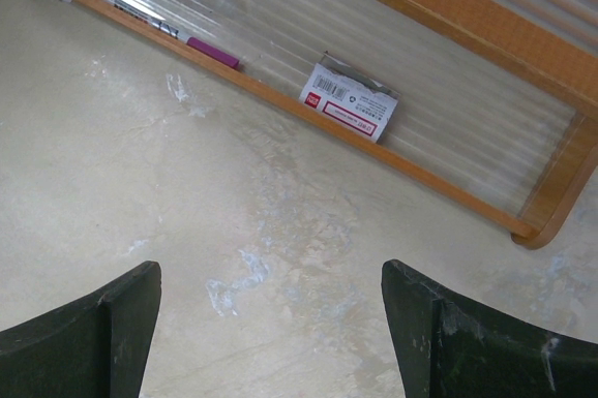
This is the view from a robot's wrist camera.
The off-center distance of the orange-brown wooden rack @ <474, 17> from the gripper centerline is 86 mm to the right.
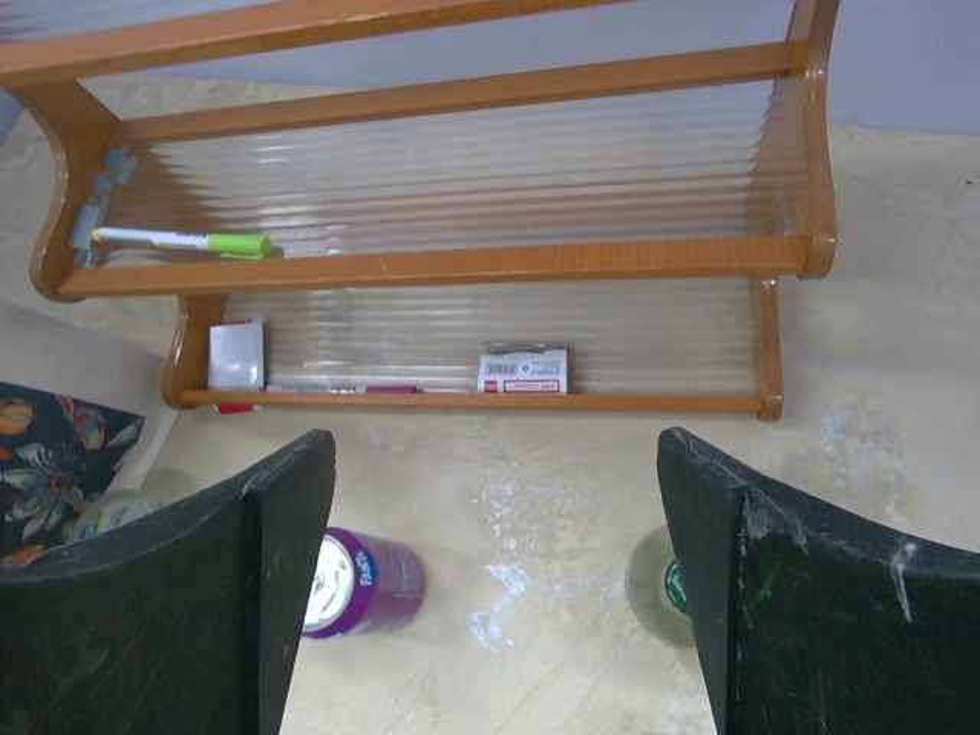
The off-center distance of the rack @ <461, 264> from the gripper centerline is 21 mm to the left.
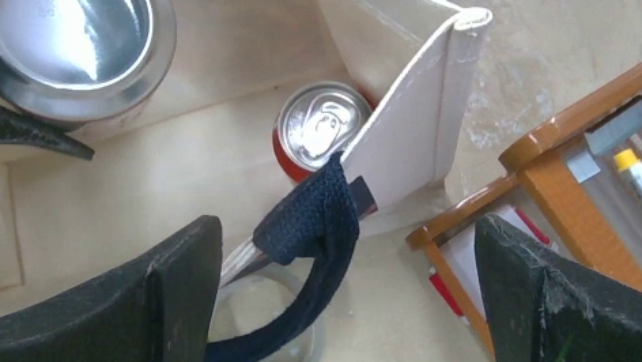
The off-center distance of the navy strap @ <309, 244> from the gripper centerline is 13 mm to the left.
